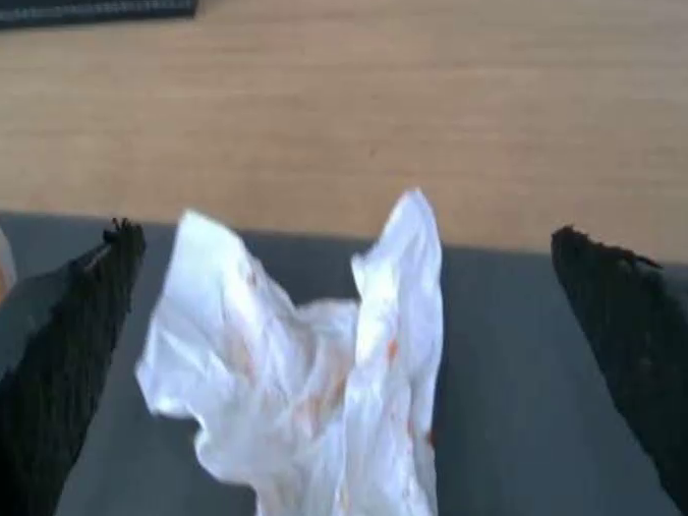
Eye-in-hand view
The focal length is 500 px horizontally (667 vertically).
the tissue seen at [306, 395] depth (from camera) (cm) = 16.0
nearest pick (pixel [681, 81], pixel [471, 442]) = pixel [471, 442]
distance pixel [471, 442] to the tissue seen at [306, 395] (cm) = 5.9
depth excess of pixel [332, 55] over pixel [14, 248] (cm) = 8.2
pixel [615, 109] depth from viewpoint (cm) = 27.4
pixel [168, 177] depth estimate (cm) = 23.0
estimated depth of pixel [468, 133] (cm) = 25.7
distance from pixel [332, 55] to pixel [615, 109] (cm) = 15.5
